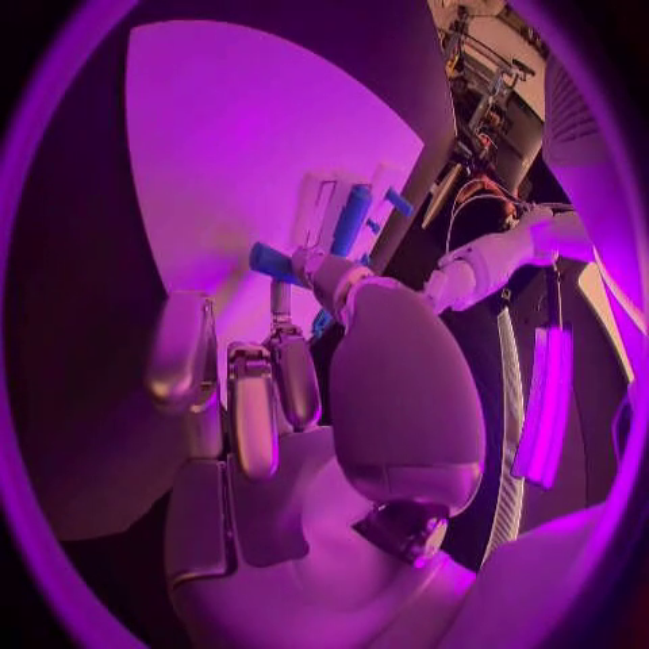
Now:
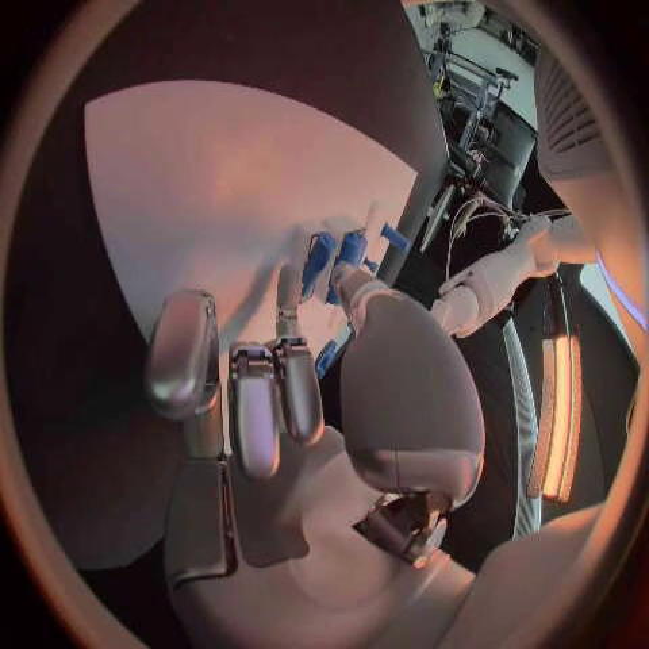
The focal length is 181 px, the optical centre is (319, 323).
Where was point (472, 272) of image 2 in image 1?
[472, 248]
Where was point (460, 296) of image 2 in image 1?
[458, 270]
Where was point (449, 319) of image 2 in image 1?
[446, 289]
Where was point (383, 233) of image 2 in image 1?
[387, 196]
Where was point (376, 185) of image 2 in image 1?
[383, 148]
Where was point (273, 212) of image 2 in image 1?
[288, 157]
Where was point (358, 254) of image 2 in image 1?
[364, 208]
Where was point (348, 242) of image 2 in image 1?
[354, 194]
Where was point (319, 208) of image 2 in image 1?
[330, 160]
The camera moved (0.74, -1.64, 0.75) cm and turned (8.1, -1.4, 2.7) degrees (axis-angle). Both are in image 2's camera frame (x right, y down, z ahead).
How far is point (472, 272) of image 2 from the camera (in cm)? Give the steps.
Match in image 1: (472, 248)
Lens distortion: too large to triangulate
Depth ≈ 31.9 cm
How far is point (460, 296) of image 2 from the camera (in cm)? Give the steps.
Match in image 1: (458, 270)
Lens distortion: too large to triangulate
Depth ≈ 31.1 cm
